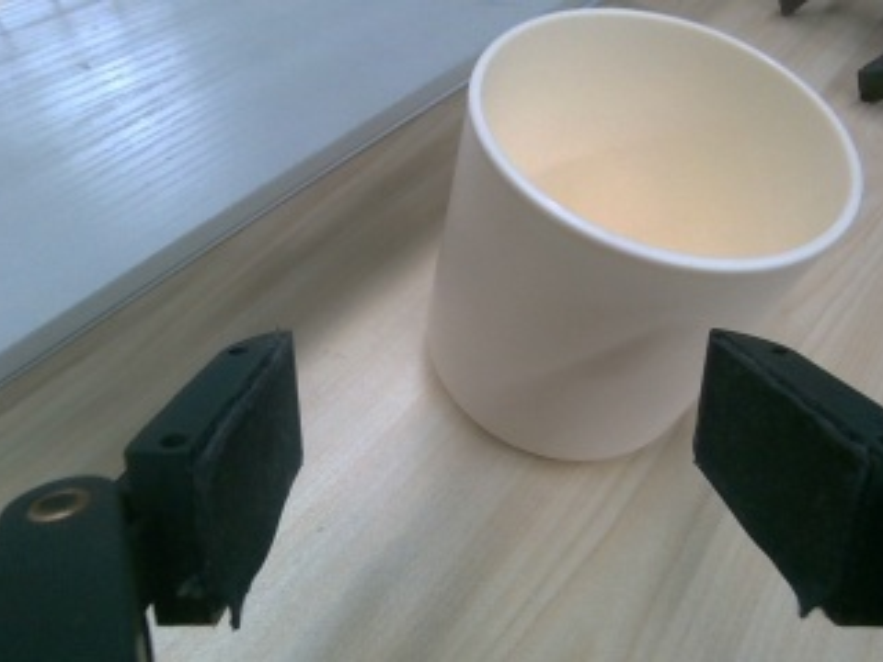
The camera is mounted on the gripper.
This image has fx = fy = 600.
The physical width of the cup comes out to six centimetres.
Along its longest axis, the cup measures eleven centimetres.
